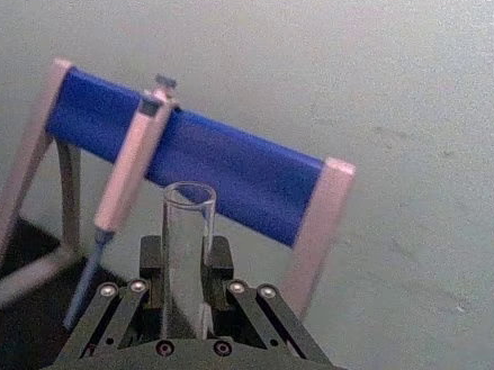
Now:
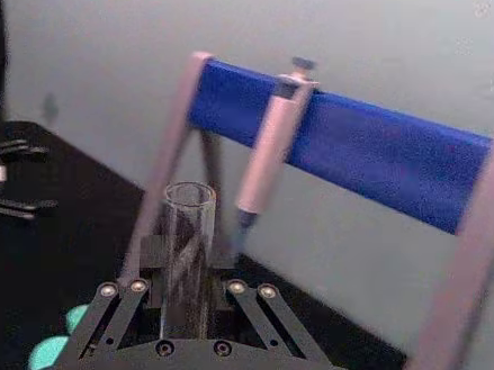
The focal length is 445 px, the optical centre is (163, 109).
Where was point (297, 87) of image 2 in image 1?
[160, 105]
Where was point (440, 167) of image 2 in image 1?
[282, 185]
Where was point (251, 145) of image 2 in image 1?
[113, 160]
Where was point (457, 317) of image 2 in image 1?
hidden
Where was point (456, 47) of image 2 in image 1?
[296, 75]
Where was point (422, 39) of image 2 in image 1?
[270, 65]
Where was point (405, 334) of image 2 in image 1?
hidden
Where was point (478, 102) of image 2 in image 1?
[311, 125]
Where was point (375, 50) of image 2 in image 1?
[230, 71]
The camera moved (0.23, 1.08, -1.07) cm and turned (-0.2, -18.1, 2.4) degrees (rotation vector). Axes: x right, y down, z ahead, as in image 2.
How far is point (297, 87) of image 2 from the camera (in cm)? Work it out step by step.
Same point in image 1: (160, 105)
Lens distortion: small
With the camera's turn undone = (160, 105) rotated by (0.2, 18.1, -2.4) degrees = (305, 100)
Shift in y = 100 - 87 = 13 px
Pixels from centre = 100 - 109 = -9 px
Depth = (focal length * move down - pixels from centre * move ahead) / shift = (445 * 1.08 - (-9) * (-1.07)) / 13 = (480.6 - 9.63) / 13 = 470.97 / 13 = 36.2 cm
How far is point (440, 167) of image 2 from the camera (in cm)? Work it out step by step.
Same point in image 1: (282, 185)
Lens distortion: small
With the camera's turn undone = (282, 185) rotated by (0.2, 18.1, -2.4) degrees = (456, 186)
Shift in y = 186 - 167 = 19 px
Pixels from centre = 186 - 109 = 77 px
Depth = (focal length * move down - pixels from centre * move ahead) / shift = (445 * 1.08 - 77 * (-1.07)) / 19 = (480.6 - (-82.39)) / 19 = 562.99 / 19 = 29.6 cm
